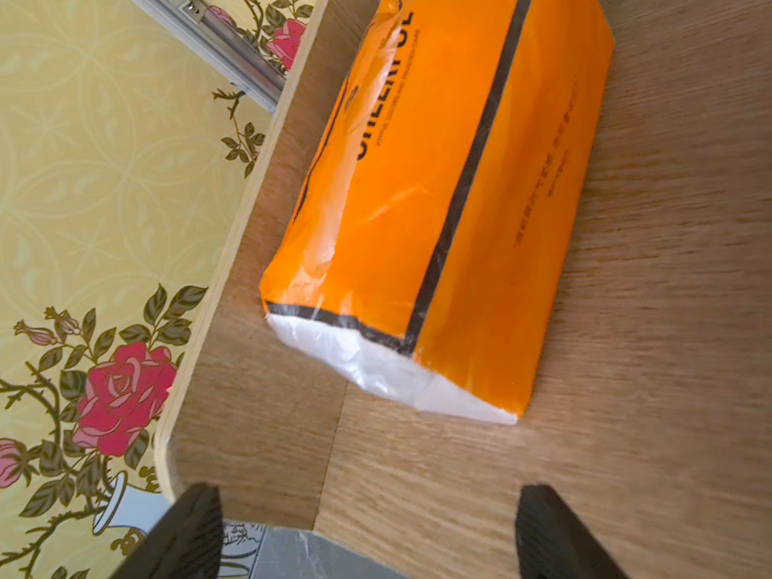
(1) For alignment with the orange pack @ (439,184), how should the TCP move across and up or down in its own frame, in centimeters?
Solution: 2.2 to the right; 3.4 up
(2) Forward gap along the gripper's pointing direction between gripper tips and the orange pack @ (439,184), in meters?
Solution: 0.073
